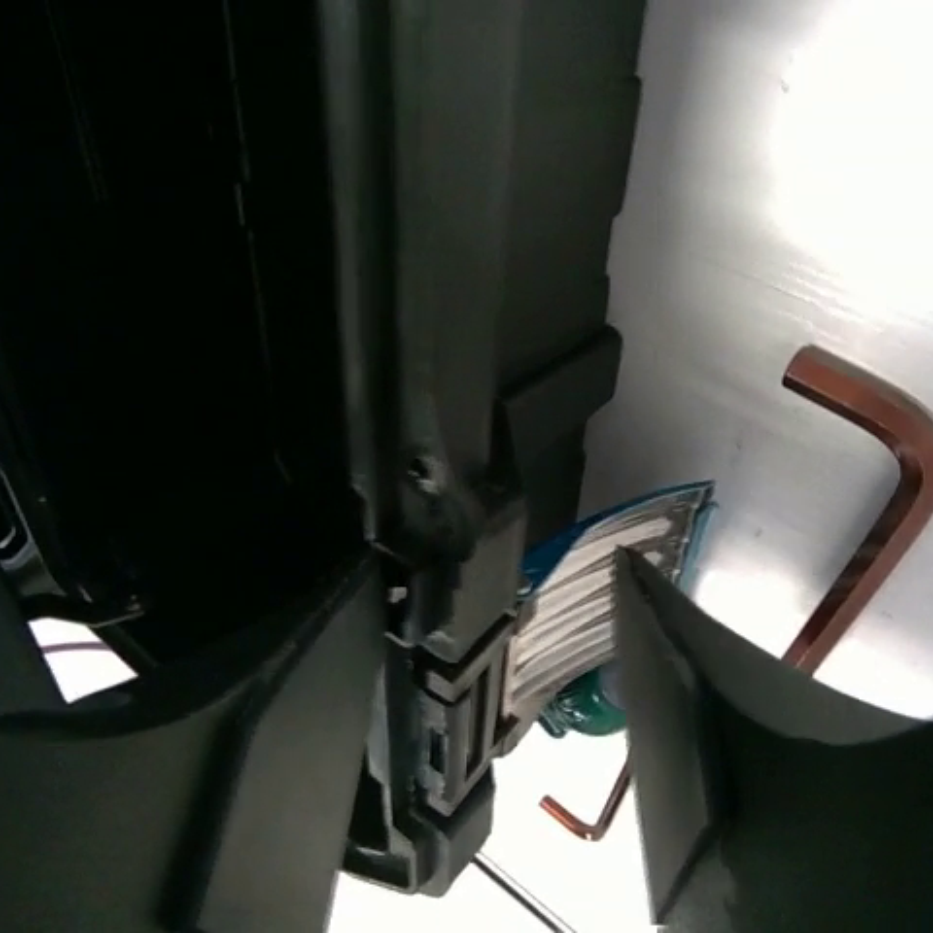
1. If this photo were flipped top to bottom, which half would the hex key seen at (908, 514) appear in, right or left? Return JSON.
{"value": "right"}
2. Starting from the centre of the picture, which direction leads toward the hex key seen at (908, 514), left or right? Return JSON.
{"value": "right"}
